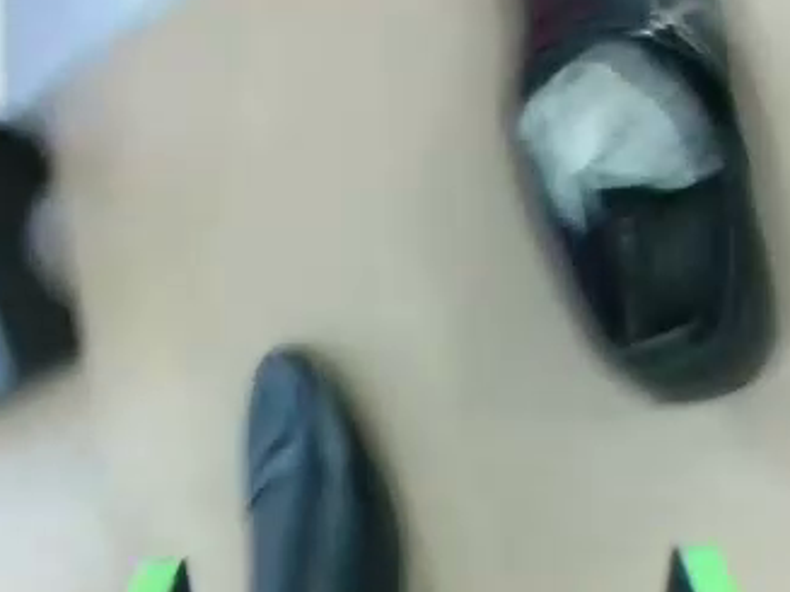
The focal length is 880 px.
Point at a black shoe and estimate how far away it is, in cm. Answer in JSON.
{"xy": [667, 279], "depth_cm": 28.0}
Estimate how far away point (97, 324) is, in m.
0.54
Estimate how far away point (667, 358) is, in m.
0.28
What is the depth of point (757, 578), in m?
0.34
